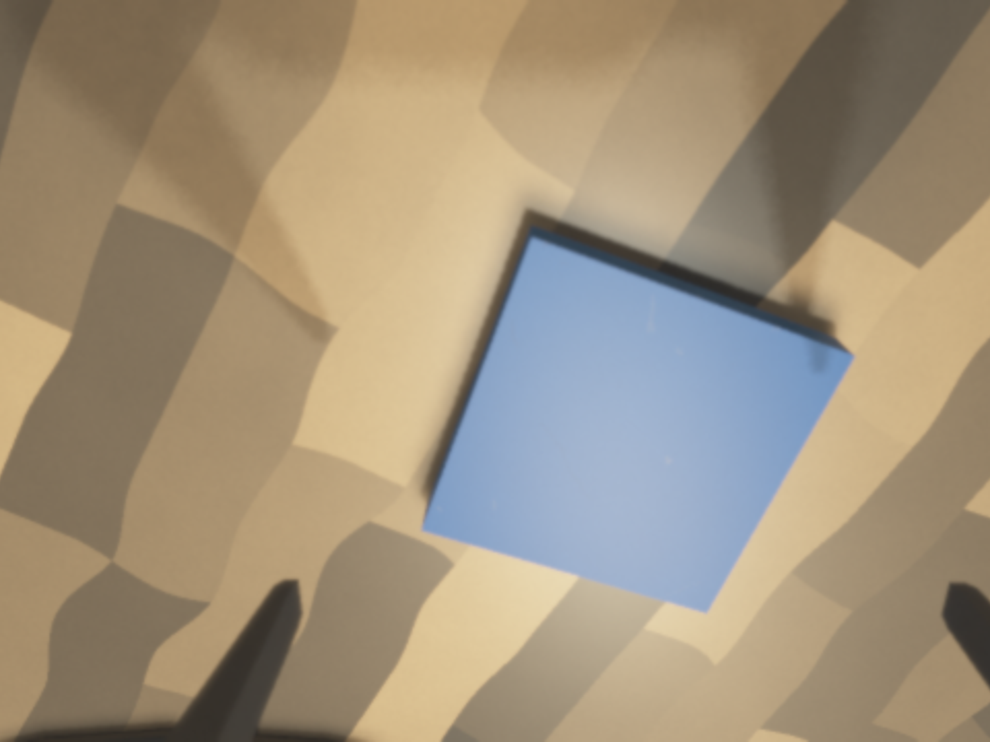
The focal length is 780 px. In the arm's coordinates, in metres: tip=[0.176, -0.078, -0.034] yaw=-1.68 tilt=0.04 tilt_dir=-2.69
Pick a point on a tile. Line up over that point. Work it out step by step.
Tile: at (628, 423)
Going straight down, the gripper lands at: (595, 436)
Gap right in the image ≈ 0.005 m
Gap up in the image ≈ 0.002 m
Image right, in the arm's axes = (cos(yaw), sin(yaw)) = (cos(-1.68), sin(-1.68)) = (-0.109, -0.994)
Image up, in the arm's axes = (-sin(yaw), cos(yaw)) = (0.994, -0.109)
Move = gap right · image right + gap up · image up = 0.005 · (-0.109, -0.994) + 0.002 · (0.994, -0.109) = (0.001, -0.005) m
Goal = tip + move = (0.176, -0.078) + (0.001, -0.005) = (0.177, -0.083) m
Length of the move = √(0.001² + (-0.005)²) = 0.005 m
Lined up already (within 0.02 m)? 0.005 < 0.02, so yes
